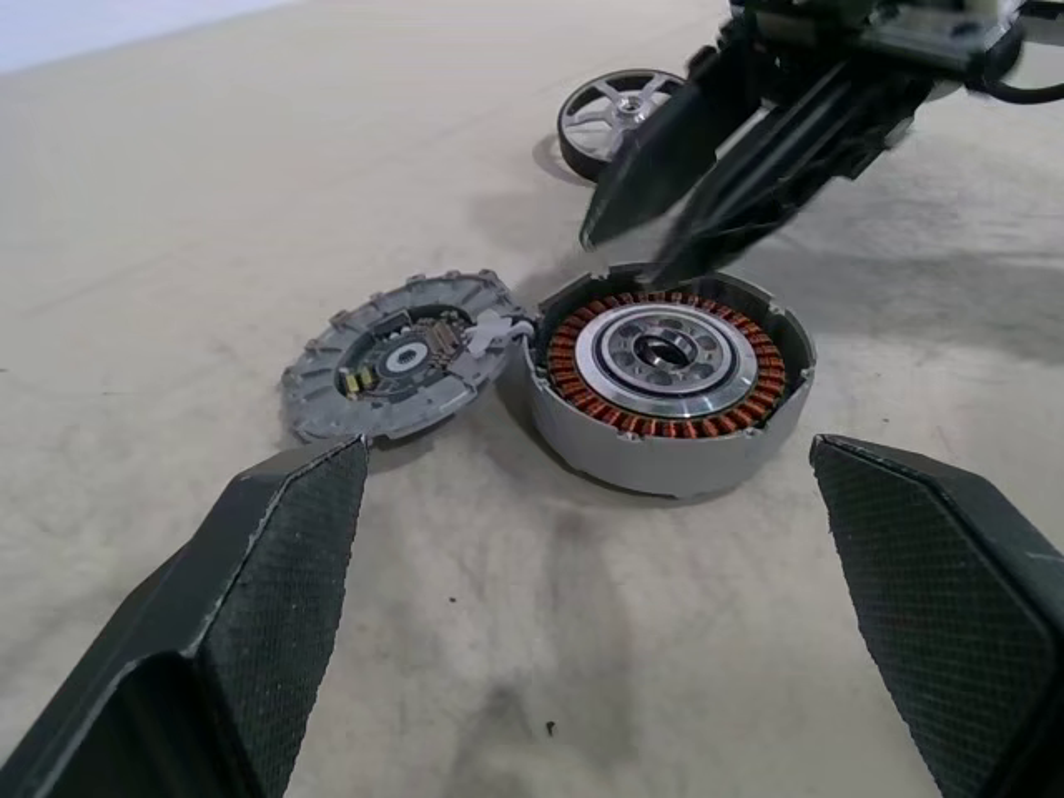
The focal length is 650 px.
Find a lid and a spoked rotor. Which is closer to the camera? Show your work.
Lid: at (399, 354), depth ≈ 23.3 cm
Spoked rotor: at (614, 120), depth ≈ 32.7 cm
Depths: 23.3 < 32.7
Closer: lid
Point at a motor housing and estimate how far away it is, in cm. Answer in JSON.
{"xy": [674, 378], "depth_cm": 19.8}
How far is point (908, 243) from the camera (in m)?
0.29
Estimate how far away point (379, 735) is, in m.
0.15
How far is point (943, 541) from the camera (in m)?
0.07
